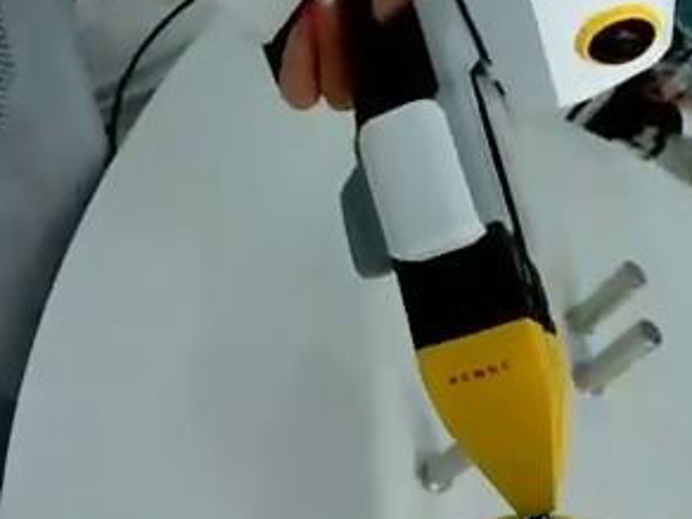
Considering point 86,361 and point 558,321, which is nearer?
point 86,361

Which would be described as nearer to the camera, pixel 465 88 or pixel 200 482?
pixel 465 88

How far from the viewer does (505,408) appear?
0.097 meters

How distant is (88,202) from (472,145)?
261 millimetres

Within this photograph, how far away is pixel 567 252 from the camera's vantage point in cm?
38.9

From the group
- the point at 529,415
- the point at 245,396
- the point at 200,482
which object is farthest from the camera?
the point at 245,396

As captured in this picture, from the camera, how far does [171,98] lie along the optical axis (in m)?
0.349

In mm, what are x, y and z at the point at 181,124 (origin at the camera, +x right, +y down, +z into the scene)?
(-121, -93, 335)

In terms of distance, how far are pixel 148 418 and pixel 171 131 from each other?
0.196 metres

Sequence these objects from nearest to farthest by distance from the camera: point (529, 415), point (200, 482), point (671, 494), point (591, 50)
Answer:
point (529, 415) < point (591, 50) < point (200, 482) < point (671, 494)

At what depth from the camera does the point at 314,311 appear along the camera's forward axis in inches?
10.77

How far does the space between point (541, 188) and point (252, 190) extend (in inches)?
10.69

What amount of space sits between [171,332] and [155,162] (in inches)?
4.78

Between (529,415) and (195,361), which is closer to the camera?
(529,415)

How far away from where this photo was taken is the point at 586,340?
1.070 ft

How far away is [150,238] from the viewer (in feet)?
0.881

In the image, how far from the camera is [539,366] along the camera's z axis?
0.094 meters

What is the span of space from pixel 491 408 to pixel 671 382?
326 millimetres

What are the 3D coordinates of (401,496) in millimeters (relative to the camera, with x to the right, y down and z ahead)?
(21, 110, 217)

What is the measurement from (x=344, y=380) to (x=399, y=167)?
16.5cm

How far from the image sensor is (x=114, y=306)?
236mm

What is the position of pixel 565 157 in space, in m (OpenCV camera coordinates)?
(0.234, -0.116, 0.506)

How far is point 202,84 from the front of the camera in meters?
0.372
